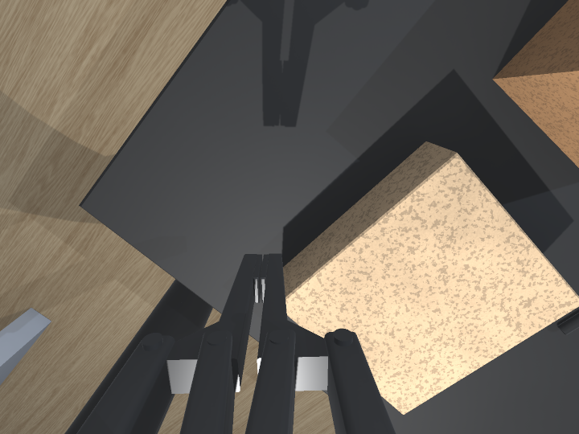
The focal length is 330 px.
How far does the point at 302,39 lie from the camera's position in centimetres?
15.7

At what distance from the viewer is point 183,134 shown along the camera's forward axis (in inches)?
6.89

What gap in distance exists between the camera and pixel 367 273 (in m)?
0.155

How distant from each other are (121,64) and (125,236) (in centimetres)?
101.0

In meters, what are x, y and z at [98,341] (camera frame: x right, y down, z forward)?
(-0.786, 0.515, 1.360)

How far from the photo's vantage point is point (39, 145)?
3.577 ft

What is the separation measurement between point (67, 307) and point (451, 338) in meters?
1.523

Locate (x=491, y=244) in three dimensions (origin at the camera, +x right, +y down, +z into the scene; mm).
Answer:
(90, 12, 147)

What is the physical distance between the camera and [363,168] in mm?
177

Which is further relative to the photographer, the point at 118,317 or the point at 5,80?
the point at 118,317

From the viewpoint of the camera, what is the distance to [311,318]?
0.165 m

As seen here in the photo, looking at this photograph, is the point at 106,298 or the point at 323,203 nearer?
the point at 323,203

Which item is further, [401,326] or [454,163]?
[401,326]

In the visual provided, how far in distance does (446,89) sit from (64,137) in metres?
1.237

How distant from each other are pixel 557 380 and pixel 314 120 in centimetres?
23.3

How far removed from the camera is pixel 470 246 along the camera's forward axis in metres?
0.148

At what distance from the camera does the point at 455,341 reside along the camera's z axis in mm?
165
